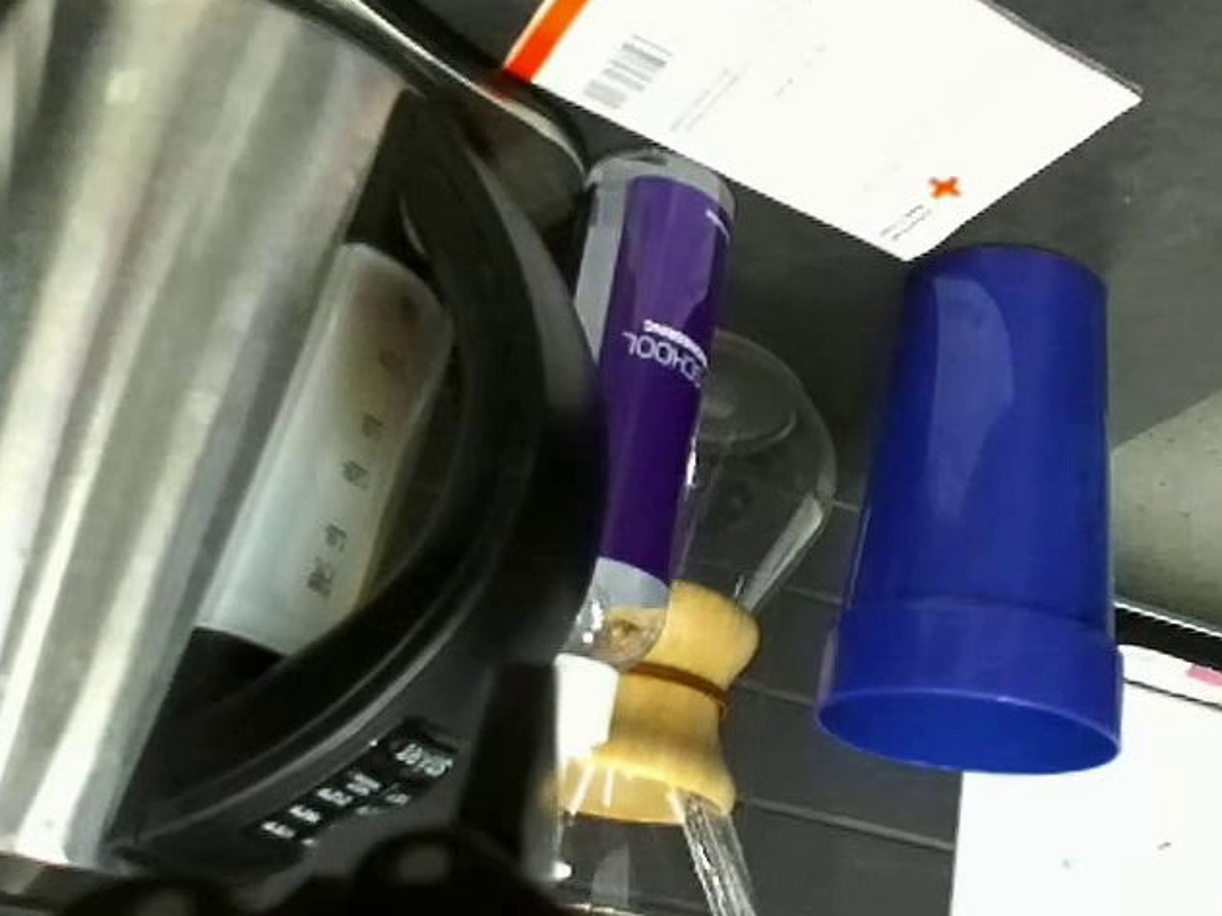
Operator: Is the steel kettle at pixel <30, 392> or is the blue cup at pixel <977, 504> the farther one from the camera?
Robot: It's the blue cup.
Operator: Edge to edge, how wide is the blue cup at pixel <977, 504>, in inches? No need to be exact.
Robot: Around 3 in, I'd say.
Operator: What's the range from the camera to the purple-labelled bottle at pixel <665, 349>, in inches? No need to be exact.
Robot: It's about 16 in away.
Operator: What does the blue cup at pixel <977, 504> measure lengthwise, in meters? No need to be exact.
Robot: I'd say 0.16 m.
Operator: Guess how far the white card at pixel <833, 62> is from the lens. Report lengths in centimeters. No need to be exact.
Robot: Close to 38 cm.
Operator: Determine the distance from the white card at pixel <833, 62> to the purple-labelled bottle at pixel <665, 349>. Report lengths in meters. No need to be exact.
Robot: My estimate is 0.09 m.
